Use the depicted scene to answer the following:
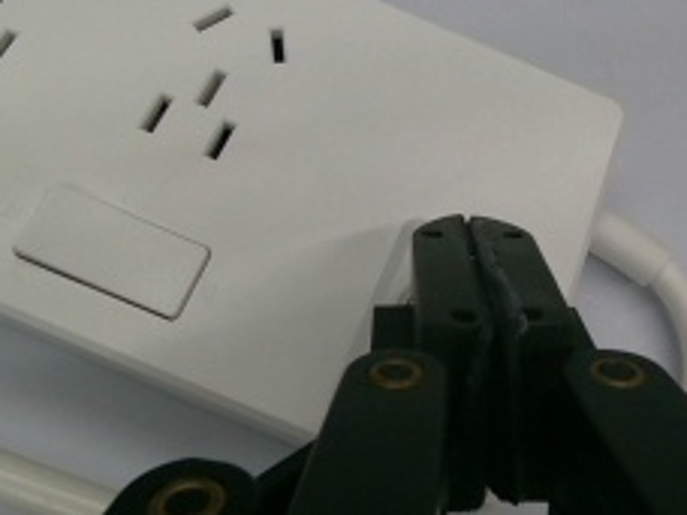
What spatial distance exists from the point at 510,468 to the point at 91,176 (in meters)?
0.09

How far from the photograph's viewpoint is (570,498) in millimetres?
73

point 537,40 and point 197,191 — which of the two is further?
point 537,40

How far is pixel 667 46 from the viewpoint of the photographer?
0.17 metres

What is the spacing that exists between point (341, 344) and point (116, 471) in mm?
52

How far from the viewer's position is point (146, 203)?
12.0cm

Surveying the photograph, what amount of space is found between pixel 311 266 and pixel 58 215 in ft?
0.14

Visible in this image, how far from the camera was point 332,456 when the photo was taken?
0.204ft

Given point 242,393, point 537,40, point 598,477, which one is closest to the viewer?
point 598,477

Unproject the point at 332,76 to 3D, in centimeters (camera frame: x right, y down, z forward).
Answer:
(-0.2, -3.5, 13.0)

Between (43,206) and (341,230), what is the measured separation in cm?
5.1

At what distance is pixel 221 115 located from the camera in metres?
0.13

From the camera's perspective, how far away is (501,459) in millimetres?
81

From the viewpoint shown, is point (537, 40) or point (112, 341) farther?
point (537, 40)

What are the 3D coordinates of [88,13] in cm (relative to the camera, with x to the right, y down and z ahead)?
(-4.8, -4.7, 13.3)

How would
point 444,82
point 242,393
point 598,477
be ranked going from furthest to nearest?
1. point 444,82
2. point 242,393
3. point 598,477

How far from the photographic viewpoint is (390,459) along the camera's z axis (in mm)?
61

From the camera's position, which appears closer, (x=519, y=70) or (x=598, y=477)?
(x=598, y=477)

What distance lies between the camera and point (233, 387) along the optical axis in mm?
110

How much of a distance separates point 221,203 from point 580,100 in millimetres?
74

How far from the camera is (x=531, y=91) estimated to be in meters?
0.13

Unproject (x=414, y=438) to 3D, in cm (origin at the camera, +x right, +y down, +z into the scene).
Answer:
(0.7, 1.8, 6.4)

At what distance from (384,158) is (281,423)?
5.2 cm
